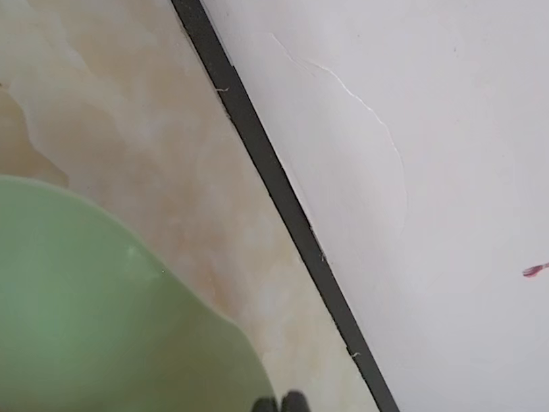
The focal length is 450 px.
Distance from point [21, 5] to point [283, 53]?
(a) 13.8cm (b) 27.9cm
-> (a) 13.8cm
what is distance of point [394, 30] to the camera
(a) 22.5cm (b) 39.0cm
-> (a) 22.5cm
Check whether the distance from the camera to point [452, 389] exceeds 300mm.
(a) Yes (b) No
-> (a) Yes
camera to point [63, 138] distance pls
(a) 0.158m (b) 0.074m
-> (a) 0.158m
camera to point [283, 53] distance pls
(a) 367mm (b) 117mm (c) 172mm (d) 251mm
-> (d) 251mm
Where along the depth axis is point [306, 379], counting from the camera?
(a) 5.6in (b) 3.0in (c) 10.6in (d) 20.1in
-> (c) 10.6in
